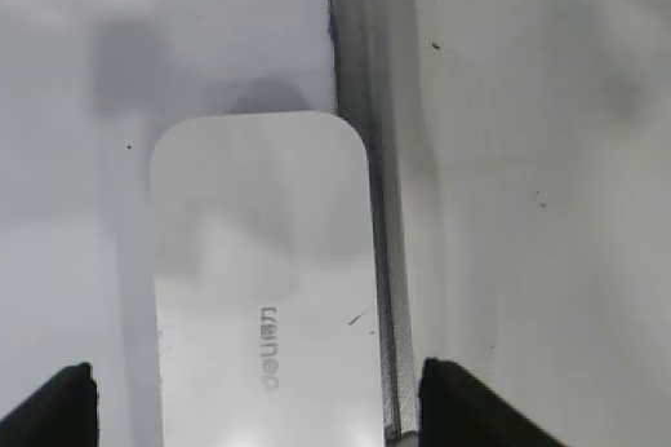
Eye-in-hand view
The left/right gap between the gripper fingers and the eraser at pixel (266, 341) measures 0.004 metres to the right.
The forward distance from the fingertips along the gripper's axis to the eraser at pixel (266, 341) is 0.046 metres.
